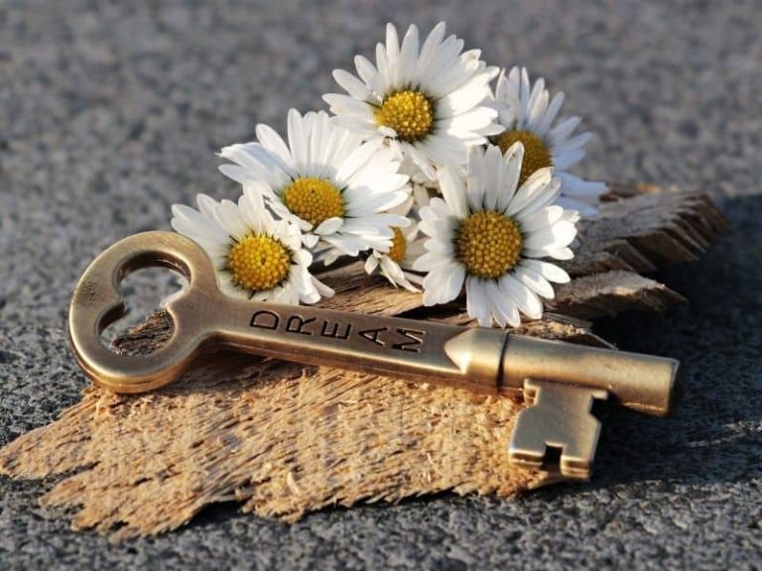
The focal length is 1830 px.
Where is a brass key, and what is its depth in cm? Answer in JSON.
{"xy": [366, 351], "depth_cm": 23.8}
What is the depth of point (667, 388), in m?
0.230
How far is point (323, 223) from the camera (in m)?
0.244
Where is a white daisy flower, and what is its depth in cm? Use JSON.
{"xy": [322, 182], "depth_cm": 25.0}
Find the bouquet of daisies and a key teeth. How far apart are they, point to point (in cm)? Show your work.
Bouquet of daisies: pixel (407, 186), depth ≈ 25.0 cm
Key teeth: pixel (557, 429), depth ≈ 22.9 cm
Difference across the image ≈ 3.7 cm
Depth difference = 25.0 − 22.9 = 2.1 cm
Distance = √(difference across the image² + depth difference²) = √(3.7² + 2.1²) = 4.3 cm
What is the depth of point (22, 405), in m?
0.257
